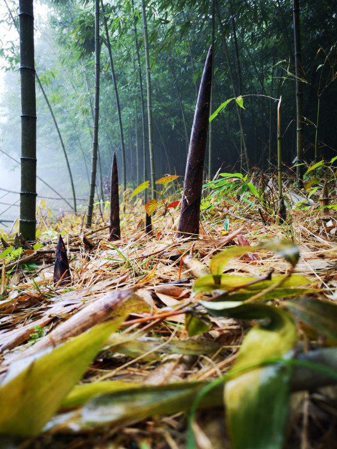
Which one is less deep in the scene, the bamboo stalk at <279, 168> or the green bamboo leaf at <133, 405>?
the green bamboo leaf
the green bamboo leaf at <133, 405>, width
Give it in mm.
26 millimetres
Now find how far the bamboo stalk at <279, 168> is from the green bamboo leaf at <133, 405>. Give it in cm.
69.9 centimetres
